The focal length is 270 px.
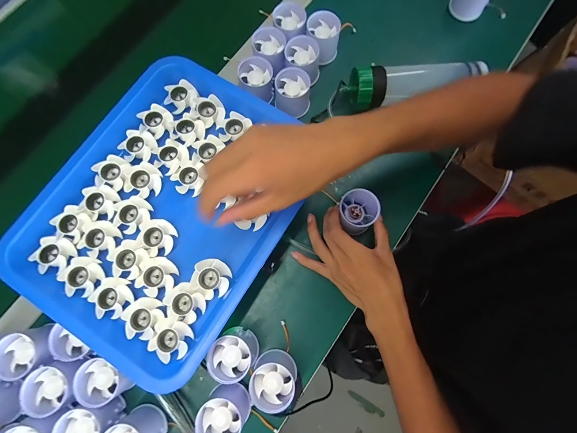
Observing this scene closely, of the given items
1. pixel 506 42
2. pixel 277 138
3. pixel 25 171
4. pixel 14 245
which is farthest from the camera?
pixel 25 171

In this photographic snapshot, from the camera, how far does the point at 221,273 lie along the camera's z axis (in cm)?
31.3

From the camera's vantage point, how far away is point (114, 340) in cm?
29.0

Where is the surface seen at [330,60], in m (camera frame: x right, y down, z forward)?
(0.069, -0.257, 0.449)

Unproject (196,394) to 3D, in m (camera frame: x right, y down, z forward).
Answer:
(-0.120, 0.231, 0.355)

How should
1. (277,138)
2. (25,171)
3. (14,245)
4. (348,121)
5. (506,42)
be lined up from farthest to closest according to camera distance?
(25,171) → (506,42) → (14,245) → (348,121) → (277,138)

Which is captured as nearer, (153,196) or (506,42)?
(153,196)

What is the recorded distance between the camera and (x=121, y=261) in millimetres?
315

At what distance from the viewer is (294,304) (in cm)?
37.4

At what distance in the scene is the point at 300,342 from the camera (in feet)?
1.201

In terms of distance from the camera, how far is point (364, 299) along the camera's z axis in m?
0.345

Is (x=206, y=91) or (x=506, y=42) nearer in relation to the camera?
(x=206, y=91)

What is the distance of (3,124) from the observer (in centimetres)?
77.6

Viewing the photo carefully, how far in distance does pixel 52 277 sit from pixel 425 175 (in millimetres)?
523

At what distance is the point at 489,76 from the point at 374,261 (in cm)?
23.5

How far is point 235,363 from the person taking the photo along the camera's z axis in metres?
0.324

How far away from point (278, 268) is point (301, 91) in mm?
264

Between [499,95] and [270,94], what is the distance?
0.283 meters

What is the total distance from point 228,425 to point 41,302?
0.805 ft

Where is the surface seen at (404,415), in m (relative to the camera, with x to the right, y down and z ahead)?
(0.141, 0.242, 0.332)

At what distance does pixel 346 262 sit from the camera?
33.7 cm

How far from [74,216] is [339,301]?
34.6 cm
